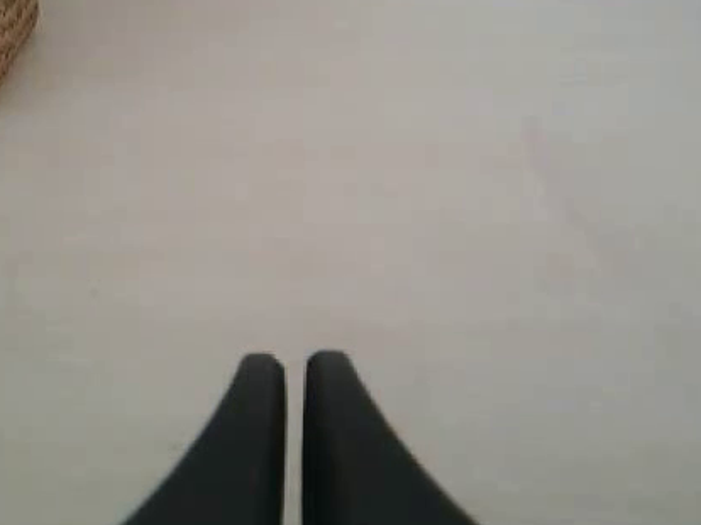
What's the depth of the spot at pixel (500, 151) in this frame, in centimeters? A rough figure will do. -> The distance from the camera to the spot at pixel (500, 151) is 47 cm.
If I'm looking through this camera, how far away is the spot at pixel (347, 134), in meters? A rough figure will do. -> From the lens, the spot at pixel (347, 134) is about 0.48 m away.
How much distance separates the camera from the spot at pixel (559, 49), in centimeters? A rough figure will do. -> The z-distance from the camera to the spot at pixel (559, 49) is 57 cm.
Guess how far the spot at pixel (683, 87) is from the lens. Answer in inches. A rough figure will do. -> The spot at pixel (683, 87) has a depth from the camera of 21 in.
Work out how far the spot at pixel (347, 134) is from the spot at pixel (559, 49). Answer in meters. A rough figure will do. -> Going straight from the spot at pixel (347, 134) to the spot at pixel (559, 49) covers 0.18 m.
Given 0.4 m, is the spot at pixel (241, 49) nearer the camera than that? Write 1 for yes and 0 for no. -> 0
